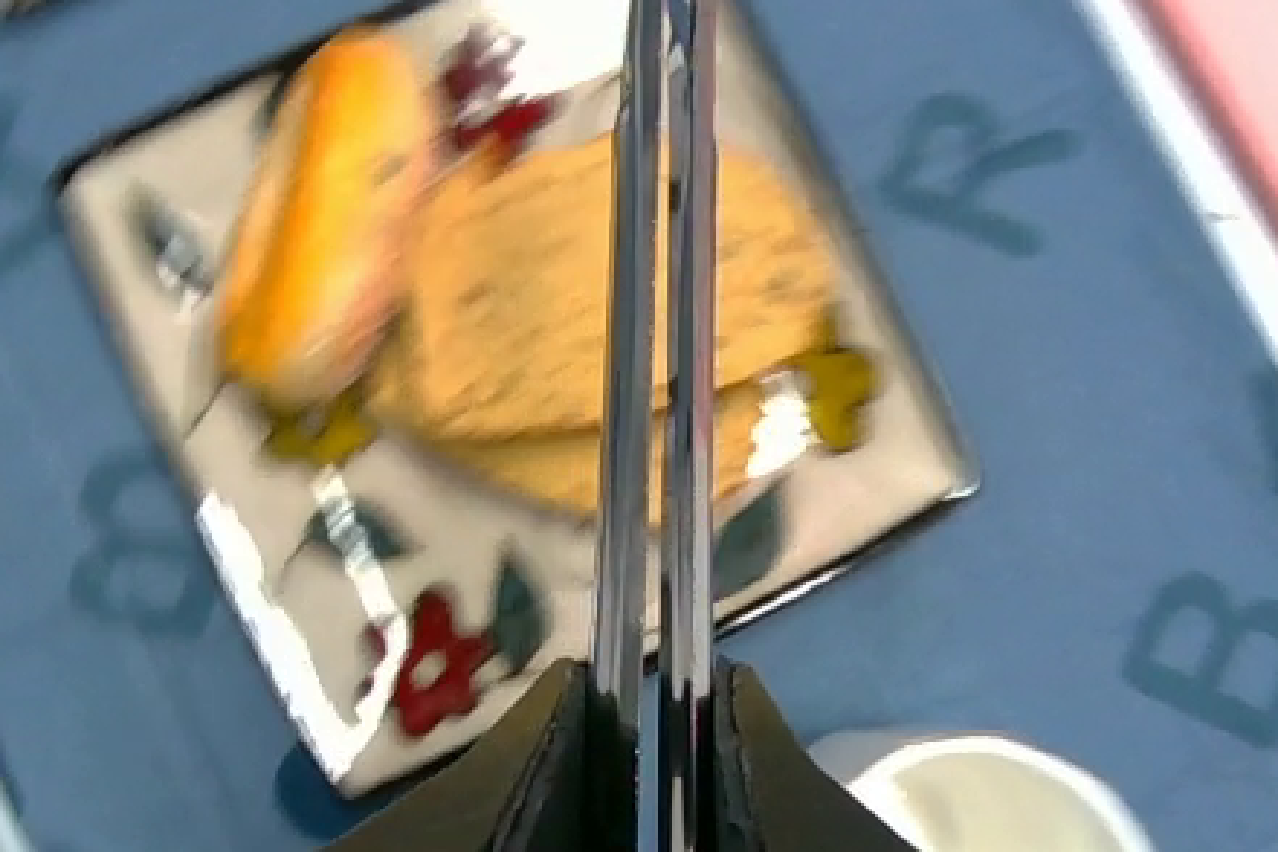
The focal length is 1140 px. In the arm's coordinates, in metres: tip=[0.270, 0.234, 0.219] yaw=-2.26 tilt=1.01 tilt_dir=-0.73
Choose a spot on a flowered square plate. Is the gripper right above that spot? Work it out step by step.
Flowered square plate: pixel (395, 528)
Going straight down, the gripper lands at: (630, 693)
Gap right in the picture ≈ -0.071 m
Gap up in the picture ≈ 0.048 m
Picture right, in the arm's axes = (cos(yaw), sin(yaw)) = (cos(-2.26), sin(-2.26)) = (-0.636, -0.772)
Picture up, in the arm's axes = (-sin(yaw), cos(yaw)) = (0.772, -0.636)
Move = gap right × picture right + gap up × picture up = -0.071 × (-0.636, -0.772) + 0.048 × (0.772, -0.636) = (0.082, 0.024) m
Target = tip + move = (0.270, 0.234) + (0.082, 0.024) = (0.352, 0.258) m
Distance to move = √(0.082² + 0.024²) = 0.085 m
Lined up (within 0.02 m)? 0.085 ≥ 0.02, so no
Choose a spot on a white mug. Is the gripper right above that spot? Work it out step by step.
White mug: pixel (1001, 812)
Going straight down, the gripper lands at: (630, 693)
Gap right in the picture ≈ 0.082 m
Gap up in the picture ≈ -0.026 m
Picture right, in the arm's axes = (cos(yaw), sin(yaw)) = (cos(-2.26), sin(-2.26)) = (-0.636, -0.772)
Picture up, in the arm's axes = (-sin(yaw), cos(yaw)) = (0.772, -0.636)
Move = gap right × picture right + gap up × picture up = 0.082 × (-0.636, -0.772) + (-0.026) × (0.772, -0.636) = (-0.072, -0.047) m
Target = tip + move = (0.270, 0.234) + (-0.072, -0.047) = (0.198, 0.187) m
Distance to move = √((-0.072)² + (-0.047)²) = 0.086 m
Lined up (within 0.02 m)? 0.086 ≥ 0.02, so no
